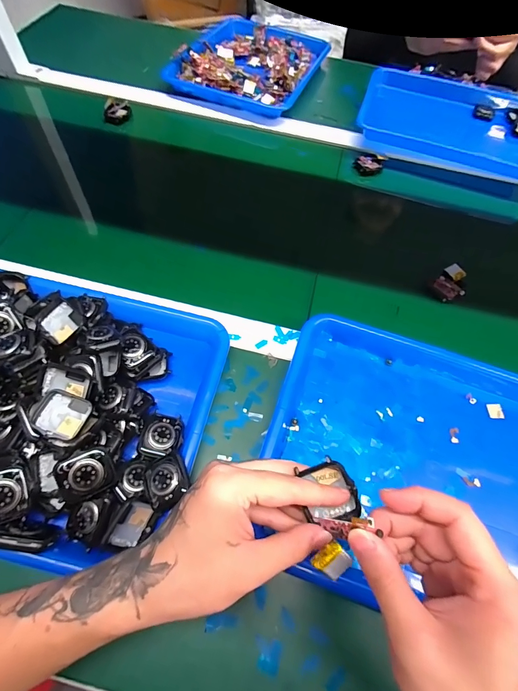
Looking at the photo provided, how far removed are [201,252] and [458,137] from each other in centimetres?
105.0

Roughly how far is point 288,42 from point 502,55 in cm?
40.2

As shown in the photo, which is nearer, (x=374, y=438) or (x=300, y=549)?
(x=300, y=549)

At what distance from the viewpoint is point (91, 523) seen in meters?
0.28

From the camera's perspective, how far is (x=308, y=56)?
701 millimetres

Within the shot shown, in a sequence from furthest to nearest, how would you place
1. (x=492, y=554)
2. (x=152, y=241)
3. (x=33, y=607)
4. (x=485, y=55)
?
(x=152, y=241) > (x=485, y=55) > (x=33, y=607) > (x=492, y=554)

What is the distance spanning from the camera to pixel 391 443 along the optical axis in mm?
346

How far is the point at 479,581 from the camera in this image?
0.17 m

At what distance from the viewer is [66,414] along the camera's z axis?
30.2cm

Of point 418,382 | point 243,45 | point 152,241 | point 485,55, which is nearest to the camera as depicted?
point 418,382

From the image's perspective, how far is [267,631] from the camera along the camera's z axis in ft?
0.90

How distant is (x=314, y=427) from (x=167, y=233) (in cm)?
131.8

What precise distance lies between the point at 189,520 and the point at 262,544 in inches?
1.85

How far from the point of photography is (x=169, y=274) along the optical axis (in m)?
1.48

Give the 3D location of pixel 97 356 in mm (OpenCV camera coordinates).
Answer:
(-151, 10, 319)

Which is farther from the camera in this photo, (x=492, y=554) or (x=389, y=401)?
(x=389, y=401)

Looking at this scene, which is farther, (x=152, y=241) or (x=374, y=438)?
(x=152, y=241)

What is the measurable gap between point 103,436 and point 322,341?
0.25 m

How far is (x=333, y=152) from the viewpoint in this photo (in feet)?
1.92

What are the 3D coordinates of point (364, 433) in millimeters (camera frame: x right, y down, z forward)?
(107, 89, 348)

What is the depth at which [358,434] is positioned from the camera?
13.65 inches

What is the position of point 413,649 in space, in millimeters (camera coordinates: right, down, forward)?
(79, 155, 174)

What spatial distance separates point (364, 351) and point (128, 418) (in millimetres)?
261
